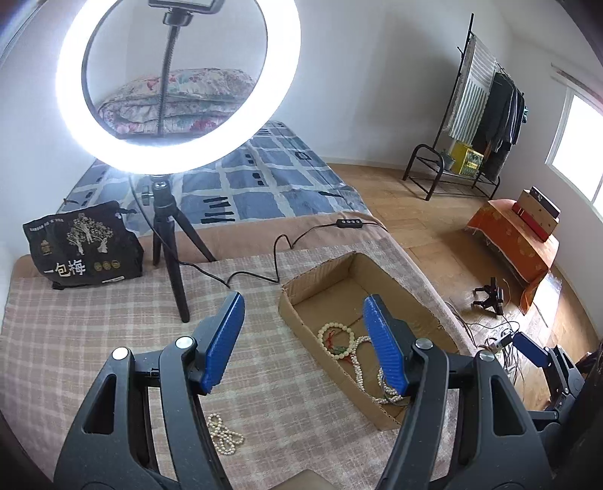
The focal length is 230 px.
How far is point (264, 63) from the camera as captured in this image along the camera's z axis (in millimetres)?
169

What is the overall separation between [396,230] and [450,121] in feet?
3.46

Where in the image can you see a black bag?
(83, 245)

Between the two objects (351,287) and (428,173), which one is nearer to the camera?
(351,287)

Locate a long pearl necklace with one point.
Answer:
[358, 362]

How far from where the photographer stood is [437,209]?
1.55 m

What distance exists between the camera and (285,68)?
0.581 feet

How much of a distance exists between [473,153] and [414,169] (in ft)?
2.08

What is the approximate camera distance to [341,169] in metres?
1.70

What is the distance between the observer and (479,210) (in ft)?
4.15

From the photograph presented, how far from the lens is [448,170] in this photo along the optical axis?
1644 mm

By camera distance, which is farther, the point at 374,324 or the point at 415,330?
the point at 415,330

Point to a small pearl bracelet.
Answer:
(224, 434)

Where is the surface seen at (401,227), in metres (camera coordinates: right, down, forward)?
(0.564, -0.058, 1.233)

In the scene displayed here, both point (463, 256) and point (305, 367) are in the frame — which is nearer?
point (305, 367)

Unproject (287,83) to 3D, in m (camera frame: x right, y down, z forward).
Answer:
(-0.015, -0.151, 0.191)

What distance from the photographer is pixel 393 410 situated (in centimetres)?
24.1

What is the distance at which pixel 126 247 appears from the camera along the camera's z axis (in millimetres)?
295

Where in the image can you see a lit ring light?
[177,86]

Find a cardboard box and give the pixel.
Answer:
[298, 302]

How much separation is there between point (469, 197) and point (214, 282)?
2588 millimetres

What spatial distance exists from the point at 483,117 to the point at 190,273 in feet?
7.70

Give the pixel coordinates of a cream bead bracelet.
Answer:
(335, 337)
